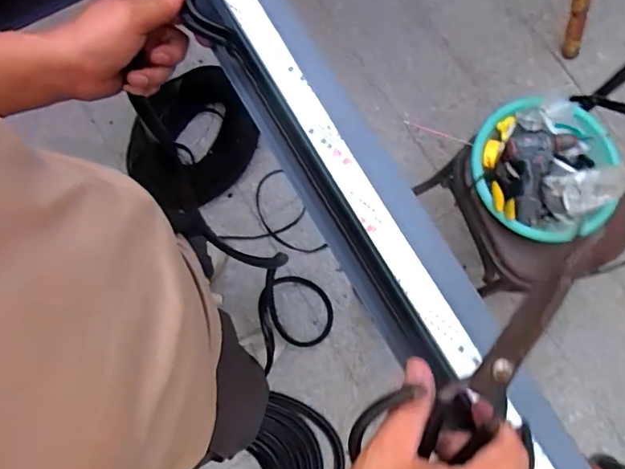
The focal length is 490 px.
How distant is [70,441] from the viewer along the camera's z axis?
0.891 ft

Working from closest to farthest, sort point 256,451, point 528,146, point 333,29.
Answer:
point 528,146, point 256,451, point 333,29

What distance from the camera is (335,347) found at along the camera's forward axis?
150.4 centimetres

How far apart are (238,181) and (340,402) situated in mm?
749

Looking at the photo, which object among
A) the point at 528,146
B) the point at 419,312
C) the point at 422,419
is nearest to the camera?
the point at 422,419

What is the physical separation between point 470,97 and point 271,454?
4.240ft

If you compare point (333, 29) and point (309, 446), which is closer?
point (309, 446)

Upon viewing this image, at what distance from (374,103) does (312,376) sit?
3.062 feet

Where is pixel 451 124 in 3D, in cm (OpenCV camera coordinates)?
(47.5, -37.4, 167.7)

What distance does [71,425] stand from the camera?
0.274m

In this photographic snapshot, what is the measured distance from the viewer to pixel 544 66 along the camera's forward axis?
5.305 feet

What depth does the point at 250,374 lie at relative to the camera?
0.899m

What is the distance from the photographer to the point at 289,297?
4.980 ft

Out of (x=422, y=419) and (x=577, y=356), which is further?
(x=577, y=356)

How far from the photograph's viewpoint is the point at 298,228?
1550 millimetres

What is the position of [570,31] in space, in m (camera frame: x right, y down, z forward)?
(0.846, -0.664, 1.608)

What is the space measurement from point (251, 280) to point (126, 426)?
1250 millimetres

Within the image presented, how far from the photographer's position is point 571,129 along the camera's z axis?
105.4cm

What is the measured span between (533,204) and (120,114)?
4.192 ft

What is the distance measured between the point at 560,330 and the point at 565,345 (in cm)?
4.6

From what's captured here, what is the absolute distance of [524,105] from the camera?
3.465ft

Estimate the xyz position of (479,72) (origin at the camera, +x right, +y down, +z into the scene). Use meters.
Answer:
(0.566, -0.550, 1.670)

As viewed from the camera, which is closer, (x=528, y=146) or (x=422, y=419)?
(x=422, y=419)
